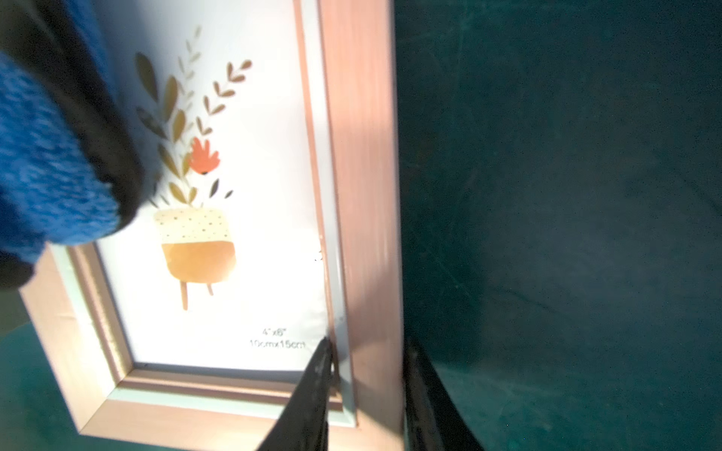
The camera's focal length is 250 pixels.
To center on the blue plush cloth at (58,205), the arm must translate left.
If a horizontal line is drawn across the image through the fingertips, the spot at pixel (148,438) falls below it.
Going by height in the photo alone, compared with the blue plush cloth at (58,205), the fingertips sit lower.
